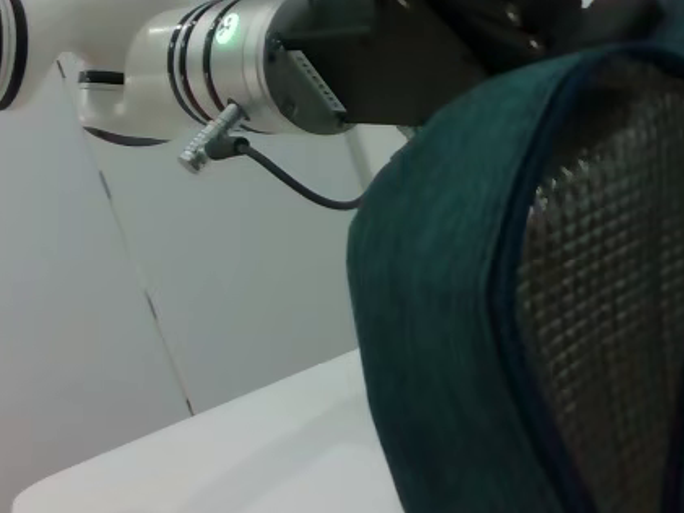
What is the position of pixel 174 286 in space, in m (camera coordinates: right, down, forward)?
(-0.233, 0.042, 1.359)

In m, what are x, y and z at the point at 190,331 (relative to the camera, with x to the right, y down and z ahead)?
(-0.212, 0.106, 1.372)

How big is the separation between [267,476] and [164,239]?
0.806 meters

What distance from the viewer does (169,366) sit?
1.367 m

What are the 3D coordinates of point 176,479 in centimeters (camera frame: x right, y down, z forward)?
(-10.6, 14.2, 62.8)

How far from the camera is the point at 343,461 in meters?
0.568

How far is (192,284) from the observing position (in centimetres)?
136.5

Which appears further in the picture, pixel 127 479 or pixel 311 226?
pixel 311 226

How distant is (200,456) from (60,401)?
0.745 m

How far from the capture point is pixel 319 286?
4.619 feet

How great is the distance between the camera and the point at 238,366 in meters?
1.394

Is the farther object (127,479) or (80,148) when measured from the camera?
(80,148)

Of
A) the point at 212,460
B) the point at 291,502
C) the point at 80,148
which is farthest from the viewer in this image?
the point at 80,148

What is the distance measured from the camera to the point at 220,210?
136.1 cm

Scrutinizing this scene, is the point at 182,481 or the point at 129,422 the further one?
the point at 129,422

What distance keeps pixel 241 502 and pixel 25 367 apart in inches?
33.50

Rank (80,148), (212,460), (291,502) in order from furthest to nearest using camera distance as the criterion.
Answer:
1. (80,148)
2. (212,460)
3. (291,502)

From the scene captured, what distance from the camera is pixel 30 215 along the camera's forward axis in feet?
4.258

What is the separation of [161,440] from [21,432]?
2.257ft

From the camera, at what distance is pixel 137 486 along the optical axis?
2.089 ft

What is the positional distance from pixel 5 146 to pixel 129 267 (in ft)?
0.743

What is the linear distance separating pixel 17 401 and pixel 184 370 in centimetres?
22.7

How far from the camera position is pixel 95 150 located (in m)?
1.308
